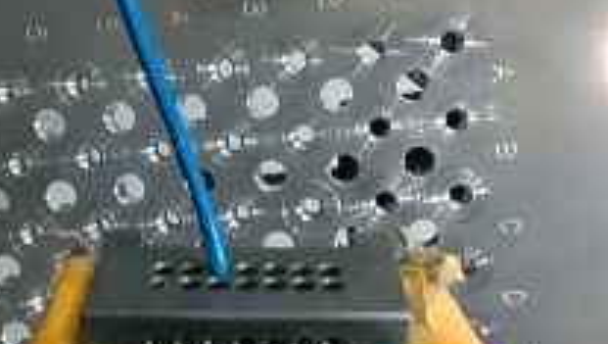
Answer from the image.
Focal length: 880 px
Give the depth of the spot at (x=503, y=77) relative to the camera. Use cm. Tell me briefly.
It's 25.8 centimeters away.
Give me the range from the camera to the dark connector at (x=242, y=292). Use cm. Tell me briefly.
The camera is 11.3 centimeters from the dark connector at (x=242, y=292).
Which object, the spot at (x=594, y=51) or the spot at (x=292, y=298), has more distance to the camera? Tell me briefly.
Looks like the spot at (x=594, y=51).
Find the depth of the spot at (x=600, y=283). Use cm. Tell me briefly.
Looks like 26.4 centimeters.
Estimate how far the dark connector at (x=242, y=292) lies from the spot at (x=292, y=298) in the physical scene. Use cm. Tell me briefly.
Estimated: 0.7 centimeters.
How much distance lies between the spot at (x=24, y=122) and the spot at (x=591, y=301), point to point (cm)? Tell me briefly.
Looks like 17.3 centimeters.
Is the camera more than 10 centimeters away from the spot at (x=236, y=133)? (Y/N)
Y
